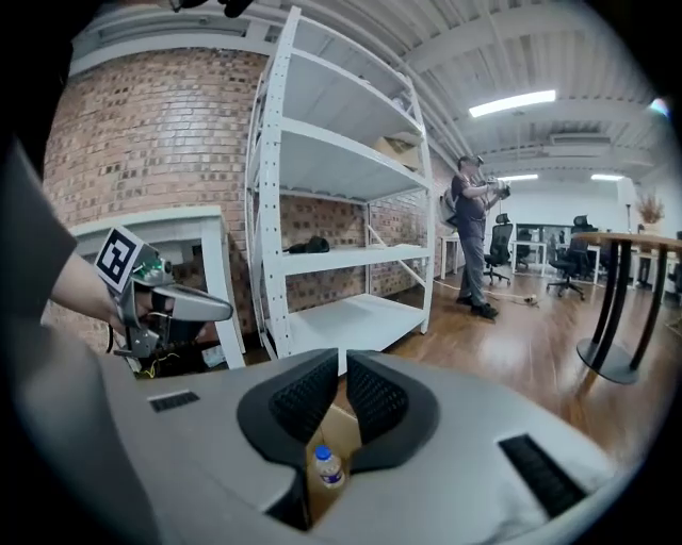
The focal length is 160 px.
**Is the surface at (321, 130) less than 8 in from the camera? True or false?**
False.

**The person at (469, 234) — depth?**
About 49.3 in.

